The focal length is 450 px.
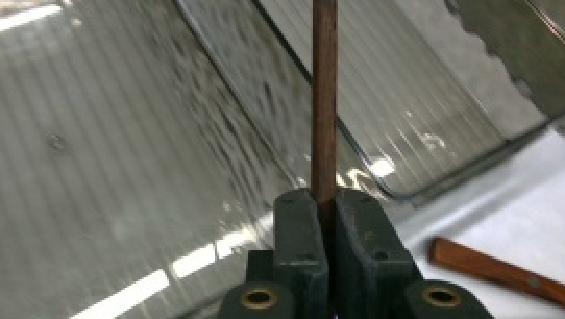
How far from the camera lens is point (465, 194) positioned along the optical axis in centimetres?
28.4

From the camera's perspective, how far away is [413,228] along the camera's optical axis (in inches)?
10.48

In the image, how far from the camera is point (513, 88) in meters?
0.289

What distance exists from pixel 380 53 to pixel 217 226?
174mm

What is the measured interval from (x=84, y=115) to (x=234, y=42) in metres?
0.106

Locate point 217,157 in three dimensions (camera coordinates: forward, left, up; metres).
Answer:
(0.264, 0.037, 0.001)

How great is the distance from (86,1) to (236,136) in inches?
5.43

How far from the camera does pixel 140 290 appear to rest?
0.725ft

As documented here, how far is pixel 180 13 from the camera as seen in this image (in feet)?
1.017

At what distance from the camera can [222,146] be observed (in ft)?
0.877

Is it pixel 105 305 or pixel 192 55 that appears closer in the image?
pixel 105 305

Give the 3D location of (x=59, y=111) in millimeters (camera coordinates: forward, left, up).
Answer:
(261, 127, 27)

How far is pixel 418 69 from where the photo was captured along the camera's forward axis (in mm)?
325

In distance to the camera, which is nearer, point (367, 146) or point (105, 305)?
point (105, 305)

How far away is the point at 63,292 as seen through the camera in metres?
0.214

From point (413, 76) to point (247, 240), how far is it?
6.71 inches

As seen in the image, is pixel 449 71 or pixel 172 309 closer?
pixel 172 309

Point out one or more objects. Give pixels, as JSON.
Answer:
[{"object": "chopstick", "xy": [324, 69]}]
